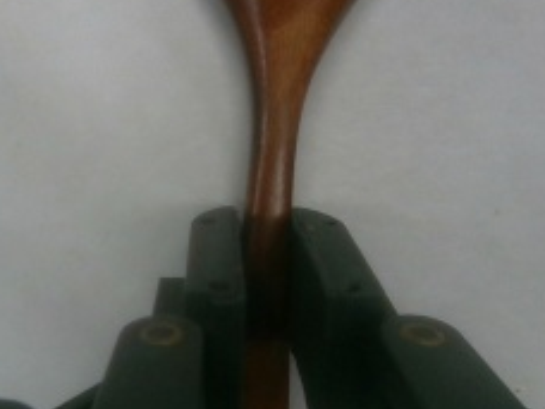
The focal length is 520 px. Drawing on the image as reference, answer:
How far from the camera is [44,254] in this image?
4.21 inches

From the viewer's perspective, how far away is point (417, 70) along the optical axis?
0.109m

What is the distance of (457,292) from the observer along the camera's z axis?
0.117 meters

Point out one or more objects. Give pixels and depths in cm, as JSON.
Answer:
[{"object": "wooden spoon", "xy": [273, 106], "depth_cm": 8.8}]

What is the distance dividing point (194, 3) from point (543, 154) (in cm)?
7.8

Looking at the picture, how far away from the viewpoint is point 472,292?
0.385 feet

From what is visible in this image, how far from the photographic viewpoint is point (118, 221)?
0.107m

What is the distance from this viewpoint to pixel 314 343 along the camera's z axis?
0.074 m

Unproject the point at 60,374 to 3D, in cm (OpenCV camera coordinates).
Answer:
(-4.7, 3.8, 11.1)

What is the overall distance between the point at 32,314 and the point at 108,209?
0.029 metres

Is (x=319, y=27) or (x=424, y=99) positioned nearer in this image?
(x=319, y=27)

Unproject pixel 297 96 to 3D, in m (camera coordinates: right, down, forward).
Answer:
(0.004, -0.018, 0.089)

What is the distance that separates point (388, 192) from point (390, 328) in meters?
0.049

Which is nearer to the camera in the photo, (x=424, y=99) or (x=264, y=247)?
(x=264, y=247)

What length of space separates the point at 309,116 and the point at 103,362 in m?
0.070

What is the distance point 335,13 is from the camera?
3.40 inches

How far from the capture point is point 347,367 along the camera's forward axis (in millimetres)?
69

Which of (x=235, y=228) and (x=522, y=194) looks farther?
(x=522, y=194)
